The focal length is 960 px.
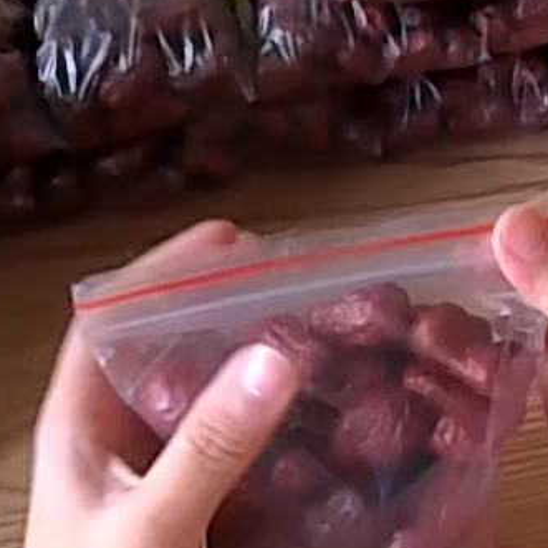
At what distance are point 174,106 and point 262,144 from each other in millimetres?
58

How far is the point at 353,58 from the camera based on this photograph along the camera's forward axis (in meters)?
0.486

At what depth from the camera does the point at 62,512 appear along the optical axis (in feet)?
0.846

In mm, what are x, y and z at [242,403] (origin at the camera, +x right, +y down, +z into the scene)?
(-7, 31, 233)

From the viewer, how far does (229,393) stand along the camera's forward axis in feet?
0.768

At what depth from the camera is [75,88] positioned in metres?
0.482

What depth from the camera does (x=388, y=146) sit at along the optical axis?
53.6cm

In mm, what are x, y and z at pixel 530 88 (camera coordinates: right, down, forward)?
(142, -103, 517)

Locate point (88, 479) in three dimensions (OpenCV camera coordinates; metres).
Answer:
(-0.047, 0.053, 0.260)

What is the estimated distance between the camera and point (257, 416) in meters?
0.232

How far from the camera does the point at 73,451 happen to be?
0.267 m

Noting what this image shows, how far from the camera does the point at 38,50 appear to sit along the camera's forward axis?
497mm

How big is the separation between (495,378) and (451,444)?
0.022 m

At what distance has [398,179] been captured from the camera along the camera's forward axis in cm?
55.3
